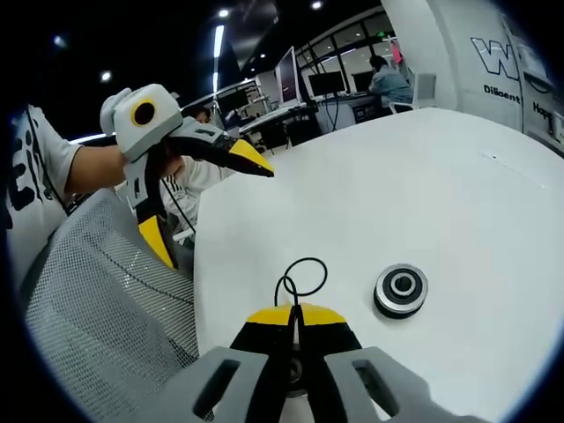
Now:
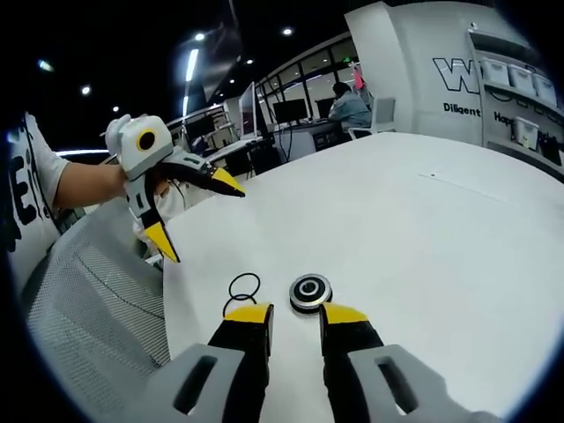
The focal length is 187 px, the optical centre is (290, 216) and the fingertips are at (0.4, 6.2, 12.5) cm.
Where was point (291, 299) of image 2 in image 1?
[377, 297]
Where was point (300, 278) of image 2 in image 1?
[391, 270]
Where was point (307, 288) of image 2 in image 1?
[401, 284]
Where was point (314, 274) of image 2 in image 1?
[405, 265]
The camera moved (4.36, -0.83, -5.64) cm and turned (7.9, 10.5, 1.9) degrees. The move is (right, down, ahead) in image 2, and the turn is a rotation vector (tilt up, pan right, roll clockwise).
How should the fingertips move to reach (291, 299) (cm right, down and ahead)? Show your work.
In image 1: (377, 297)
Lens distortion: too large to triangulate
Depth ≈ 16.9 cm
Right of the camera ≈ 0.1 cm
Down from the camera ≈ 8.1 cm
Offset = (right, down, depth) - fingertips = (0.1, 8.1, 16.9) - (0.4, 6.2, 12.5) = (-0.3, 1.9, 4.4) cm
Between the fingers? no
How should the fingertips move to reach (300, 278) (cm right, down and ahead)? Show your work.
In image 1: (391, 270)
Lens distortion: too large to triangulate
Depth ≈ 18.6 cm
Right of the camera ≈ 1.1 cm
Down from the camera ≈ 6.5 cm
Offset = (right, down, depth) - fingertips = (1.1, 6.5, 18.6) - (0.4, 6.2, 12.5) = (0.7, 0.3, 6.1) cm
Between the fingers? no
